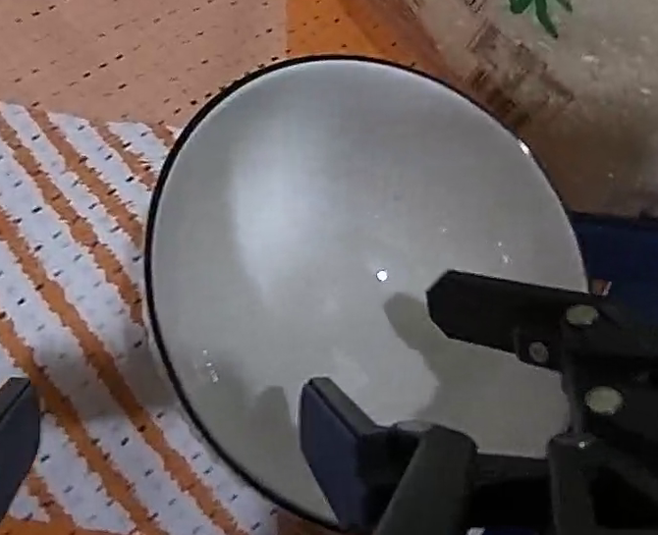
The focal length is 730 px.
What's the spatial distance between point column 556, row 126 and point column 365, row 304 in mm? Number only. 88
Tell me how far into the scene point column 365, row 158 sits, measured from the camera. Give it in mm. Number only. 198
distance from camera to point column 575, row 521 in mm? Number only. 76
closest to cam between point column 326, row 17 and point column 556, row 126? point column 556, row 126
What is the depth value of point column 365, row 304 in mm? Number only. 201
